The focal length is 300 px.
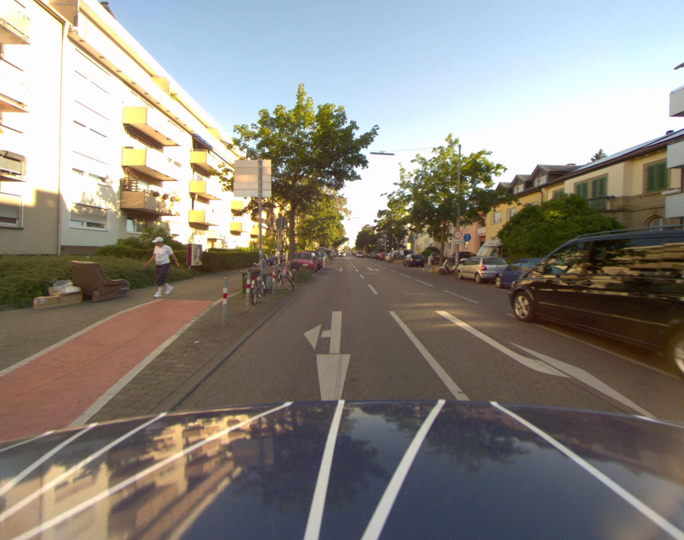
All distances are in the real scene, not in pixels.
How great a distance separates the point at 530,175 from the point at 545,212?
18214mm

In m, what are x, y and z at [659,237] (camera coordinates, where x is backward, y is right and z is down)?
(-17.79, 19.21, -1.99)

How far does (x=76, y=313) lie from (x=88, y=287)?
0.71 meters

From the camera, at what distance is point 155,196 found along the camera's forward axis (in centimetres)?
1938

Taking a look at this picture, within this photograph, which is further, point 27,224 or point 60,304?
point 27,224

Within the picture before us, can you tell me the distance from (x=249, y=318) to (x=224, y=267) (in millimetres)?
10837

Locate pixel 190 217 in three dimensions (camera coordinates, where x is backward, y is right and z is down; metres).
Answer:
(-26.77, -13.73, -4.80)

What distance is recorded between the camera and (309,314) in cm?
780

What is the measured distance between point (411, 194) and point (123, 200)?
1994cm

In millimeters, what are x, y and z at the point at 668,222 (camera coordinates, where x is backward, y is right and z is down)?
(-16943, 18850, -2761)

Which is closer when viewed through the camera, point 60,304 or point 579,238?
point 60,304

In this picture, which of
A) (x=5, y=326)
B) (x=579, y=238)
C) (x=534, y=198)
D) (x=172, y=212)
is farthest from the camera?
(x=534, y=198)

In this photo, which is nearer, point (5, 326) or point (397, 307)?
point (5, 326)

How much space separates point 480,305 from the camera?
938 centimetres

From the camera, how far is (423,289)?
42.5 feet

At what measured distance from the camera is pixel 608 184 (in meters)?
20.0

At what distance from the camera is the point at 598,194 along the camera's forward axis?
68.4 feet

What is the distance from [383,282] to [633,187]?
60.0 ft

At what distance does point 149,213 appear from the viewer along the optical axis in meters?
20.9

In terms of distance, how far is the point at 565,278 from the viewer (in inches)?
212

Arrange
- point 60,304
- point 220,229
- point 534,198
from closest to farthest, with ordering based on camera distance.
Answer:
point 60,304 → point 534,198 → point 220,229

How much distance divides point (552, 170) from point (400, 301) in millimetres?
26863

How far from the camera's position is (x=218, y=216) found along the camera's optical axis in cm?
2955
